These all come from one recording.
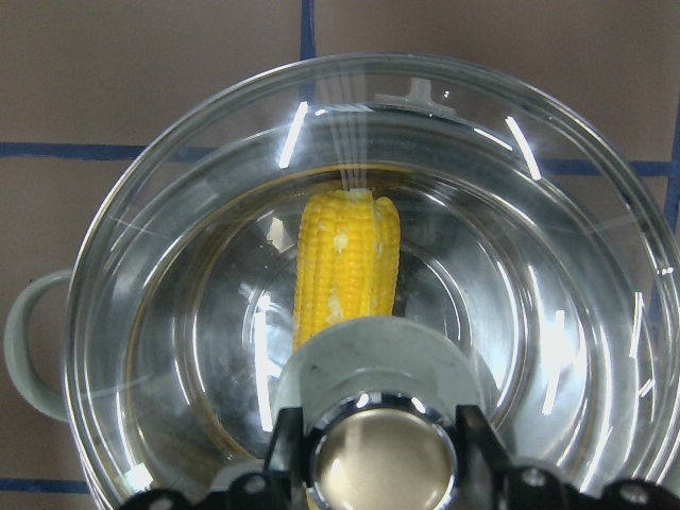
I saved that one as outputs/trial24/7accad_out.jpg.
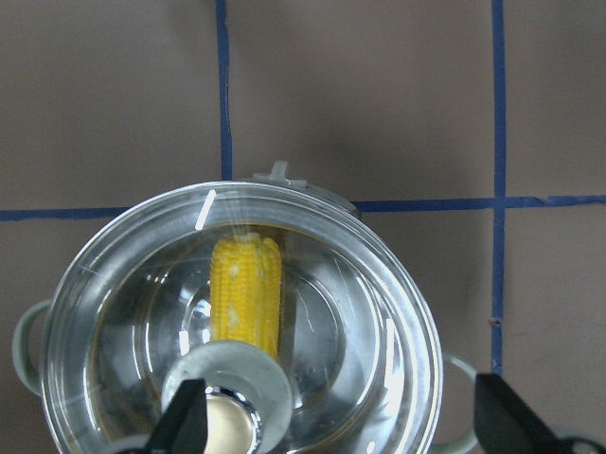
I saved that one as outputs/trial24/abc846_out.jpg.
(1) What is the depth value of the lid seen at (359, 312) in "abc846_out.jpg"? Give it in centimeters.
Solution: 36.2
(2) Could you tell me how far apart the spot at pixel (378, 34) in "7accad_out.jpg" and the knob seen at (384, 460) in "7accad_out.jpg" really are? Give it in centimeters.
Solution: 26.1
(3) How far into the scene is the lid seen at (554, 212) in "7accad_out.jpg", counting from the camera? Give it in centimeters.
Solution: 20.1
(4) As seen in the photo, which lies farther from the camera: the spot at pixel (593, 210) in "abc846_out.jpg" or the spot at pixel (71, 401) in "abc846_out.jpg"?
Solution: spot at pixel (593, 210) in "abc846_out.jpg"
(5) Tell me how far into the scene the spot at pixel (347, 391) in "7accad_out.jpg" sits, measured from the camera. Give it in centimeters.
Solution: 13.9
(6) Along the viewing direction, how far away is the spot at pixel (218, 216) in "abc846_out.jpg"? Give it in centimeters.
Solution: 27.9
